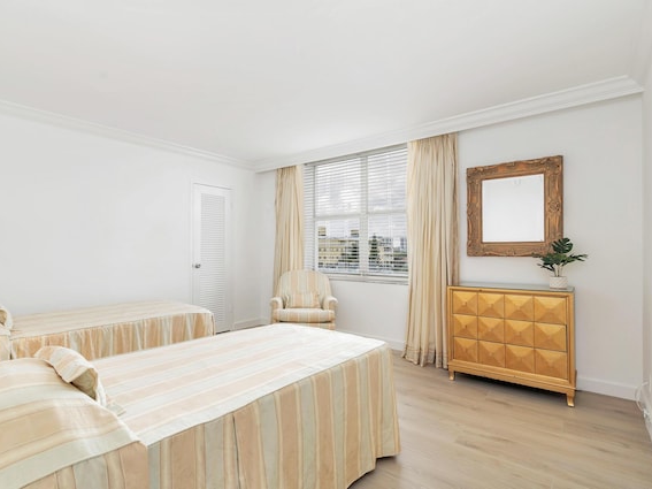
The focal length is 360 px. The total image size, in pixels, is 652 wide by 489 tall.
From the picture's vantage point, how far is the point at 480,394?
327cm

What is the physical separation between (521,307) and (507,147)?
1.62 meters

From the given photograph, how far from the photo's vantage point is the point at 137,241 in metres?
4.39

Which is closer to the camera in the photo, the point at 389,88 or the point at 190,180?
the point at 389,88

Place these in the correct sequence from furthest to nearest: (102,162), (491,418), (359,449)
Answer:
(102,162) > (491,418) > (359,449)

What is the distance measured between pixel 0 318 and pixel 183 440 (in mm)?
2446

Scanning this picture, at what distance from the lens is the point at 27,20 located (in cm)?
211

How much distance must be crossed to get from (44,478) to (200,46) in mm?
2482

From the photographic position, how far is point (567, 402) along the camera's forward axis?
10.1 ft

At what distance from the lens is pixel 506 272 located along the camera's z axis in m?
3.76

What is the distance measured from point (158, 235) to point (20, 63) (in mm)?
2348

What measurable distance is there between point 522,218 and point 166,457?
3.61m

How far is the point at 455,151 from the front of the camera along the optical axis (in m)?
4.04

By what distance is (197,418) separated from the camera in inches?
50.8

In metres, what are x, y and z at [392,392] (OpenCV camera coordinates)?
(0.40, 0.90, 2.23)

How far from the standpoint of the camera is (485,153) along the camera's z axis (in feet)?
12.8

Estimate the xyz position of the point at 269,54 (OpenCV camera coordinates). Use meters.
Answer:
(-0.40, -1.34, 2.56)

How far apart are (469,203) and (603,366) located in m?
1.87

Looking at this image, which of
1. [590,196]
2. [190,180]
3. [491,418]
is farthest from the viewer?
[190,180]

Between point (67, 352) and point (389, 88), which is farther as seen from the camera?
point (389, 88)

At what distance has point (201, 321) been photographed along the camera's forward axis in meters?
3.67

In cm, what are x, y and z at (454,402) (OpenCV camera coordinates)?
(107, 132, 310)

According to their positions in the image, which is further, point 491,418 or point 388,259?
point 388,259
